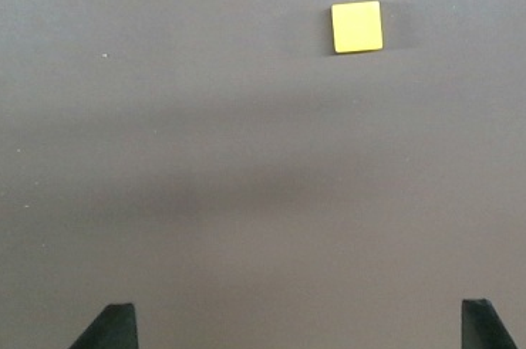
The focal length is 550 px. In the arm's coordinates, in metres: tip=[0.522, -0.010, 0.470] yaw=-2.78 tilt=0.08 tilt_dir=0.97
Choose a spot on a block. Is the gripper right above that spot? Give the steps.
Block: pixel (357, 26)
Where the gripper would land: (351, 94)
Error right in the image ≈ 0.009 m
Error up in the image ≈ 0.078 m
Image right, in the arm's axes = (cos(yaw), sin(yaw)) = (cos(-2.78), sin(-2.78)) = (-0.935, -0.354)
Image up, in the arm's axes = (-sin(yaw), cos(yaw)) = (0.354, -0.935)
Move = error right · image right + error up · image up = 0.009 · (-0.935, -0.354) + 0.078 · (0.354, -0.935) = (0.019, -0.076) m
Target = tip + move = (0.522, -0.010) + (0.019, -0.076) = (0.541, -0.086) m
Distance to move = √(0.019² + (-0.076)²) = 0.078 m
Lined up (within 0.02 m)? 0.078 ≥ 0.02, so no
